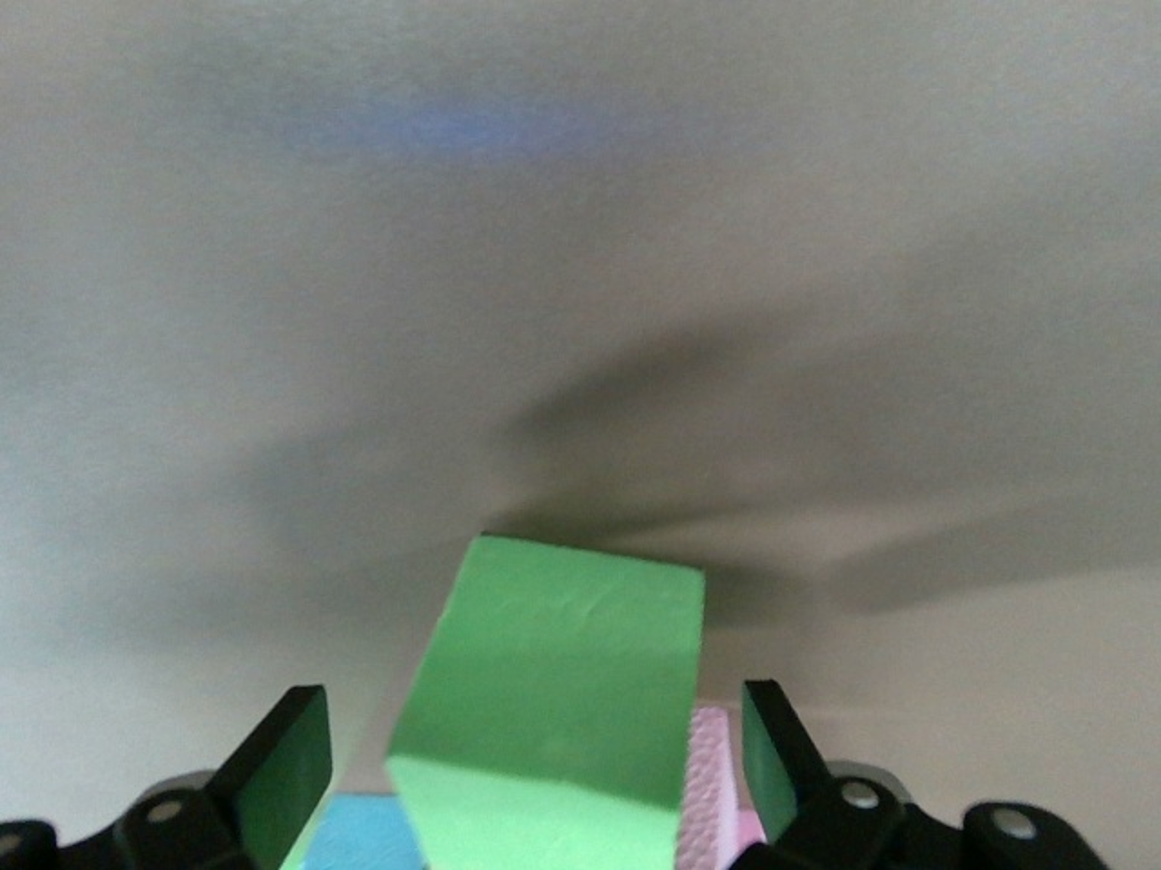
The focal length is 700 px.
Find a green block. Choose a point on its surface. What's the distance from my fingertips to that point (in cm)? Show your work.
Where the fingertips would meet: at (538, 693), depth ≈ 16.4 cm
Green block: at (537, 753), depth ≈ 13.2 cm
Forward = object depth − fingertip depth = 13.2 − 16.4 = -3.2 cm
Right of the fingertips ≈ 0.2 cm
Down from the fingertips ≈ 0.0 cm
Total distance = √(forward² + right² + down²) = √((-3.2)² + 0.2² + 0.0²) = 3.2 cm
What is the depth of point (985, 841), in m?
0.092
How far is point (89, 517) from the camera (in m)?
0.211
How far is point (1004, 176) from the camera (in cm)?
10.6
